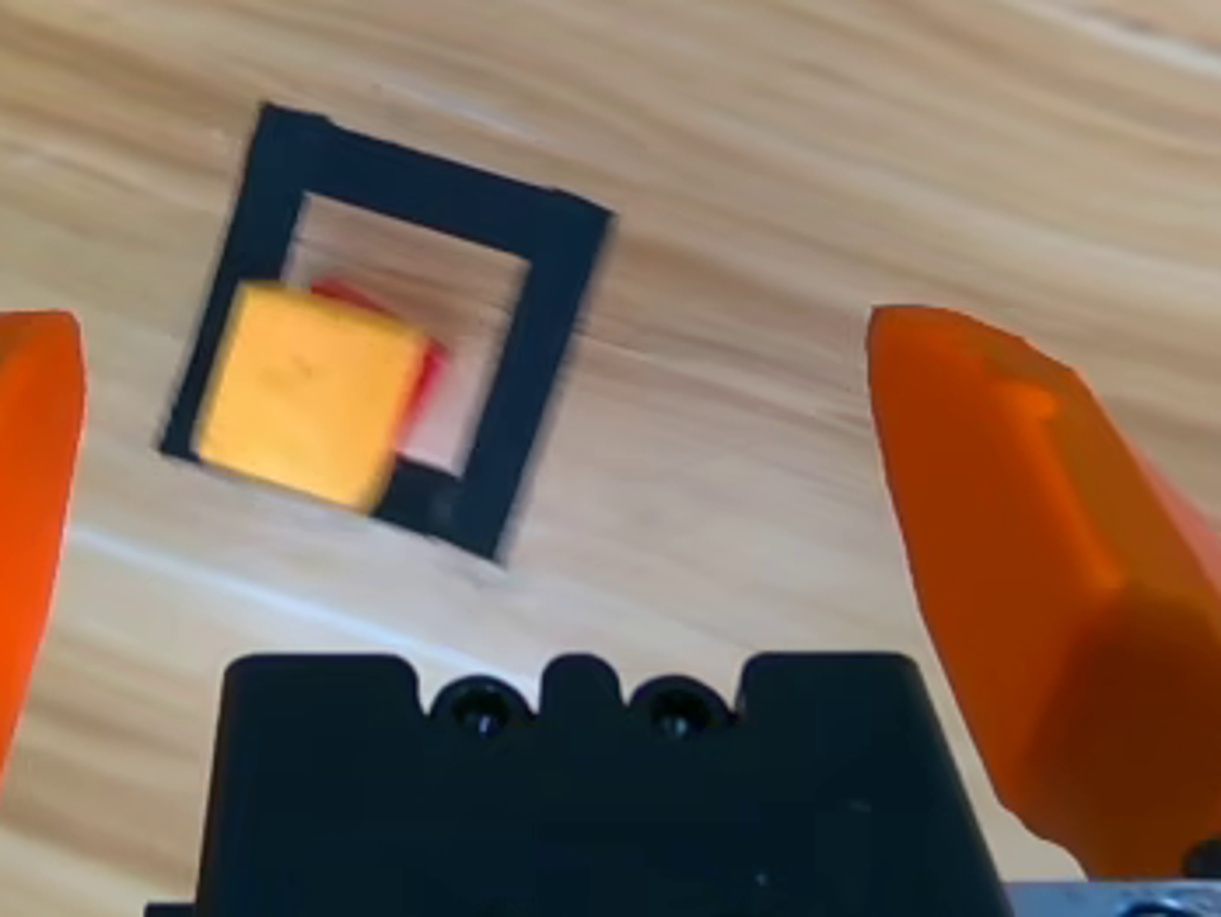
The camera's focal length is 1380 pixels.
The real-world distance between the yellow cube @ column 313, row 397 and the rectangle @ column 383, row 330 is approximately 2.1 centimeters.
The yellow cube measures 4.5 centimeters across.
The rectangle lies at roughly 30.2 centimeters from the camera.
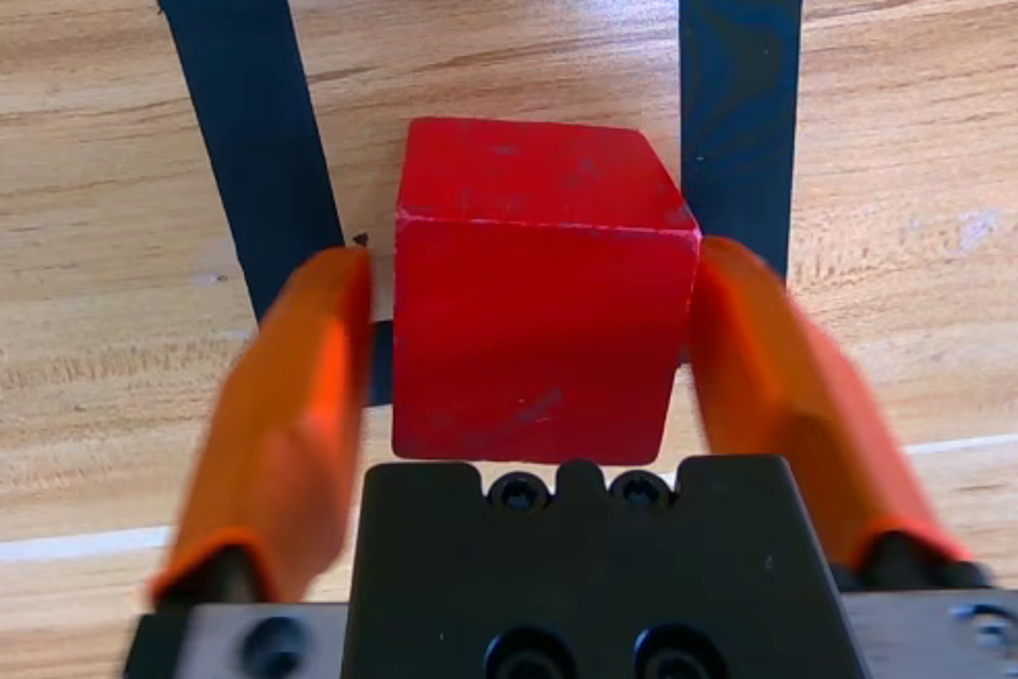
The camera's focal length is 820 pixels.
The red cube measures 3.9 centimeters across.
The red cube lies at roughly 11.0 centimeters from the camera.
